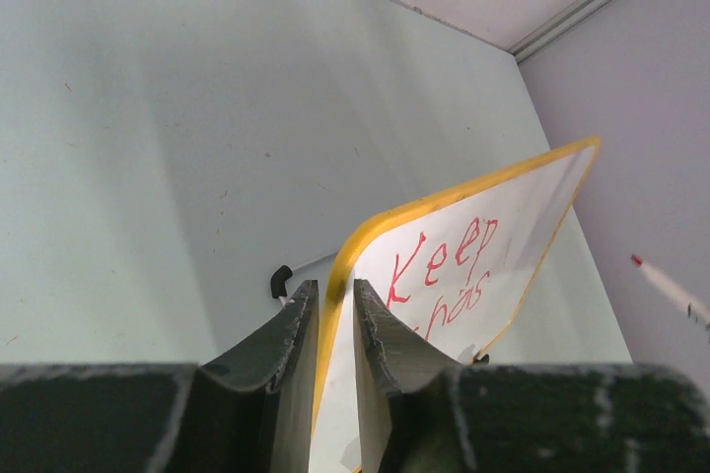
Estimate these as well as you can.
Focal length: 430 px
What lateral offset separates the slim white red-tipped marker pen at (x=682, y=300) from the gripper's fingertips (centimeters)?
right 19.6
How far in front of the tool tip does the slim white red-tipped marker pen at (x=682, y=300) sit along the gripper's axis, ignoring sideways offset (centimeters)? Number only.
4.4
